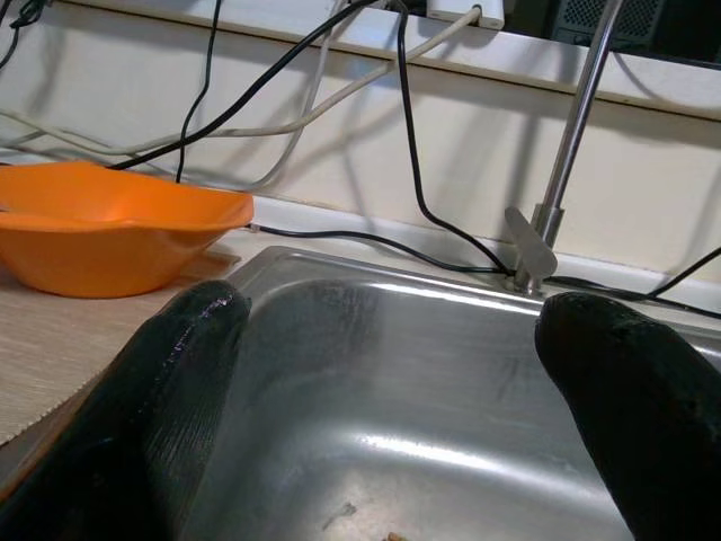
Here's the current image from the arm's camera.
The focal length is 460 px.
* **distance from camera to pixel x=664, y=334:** 7 cm.
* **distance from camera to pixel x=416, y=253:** 48 cm.
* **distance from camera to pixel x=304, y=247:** 46 cm.
